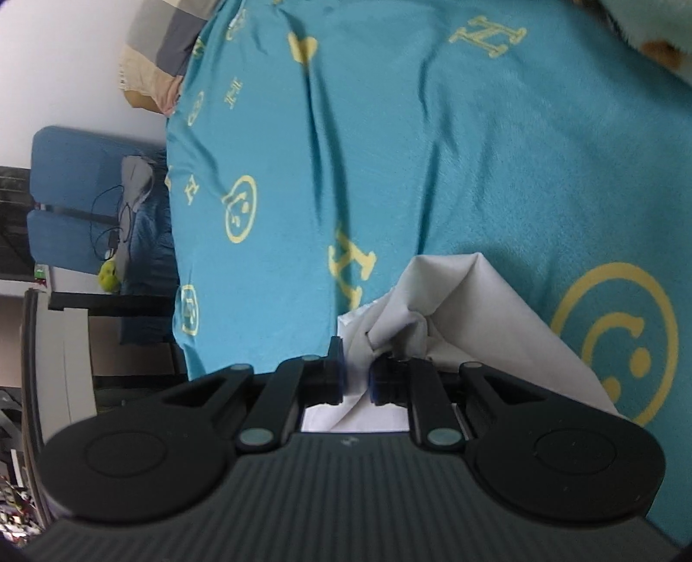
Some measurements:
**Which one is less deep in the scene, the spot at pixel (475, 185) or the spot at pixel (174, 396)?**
the spot at pixel (174, 396)

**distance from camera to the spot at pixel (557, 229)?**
5 inches

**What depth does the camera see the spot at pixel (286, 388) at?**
3 inches

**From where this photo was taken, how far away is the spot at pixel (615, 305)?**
4 inches

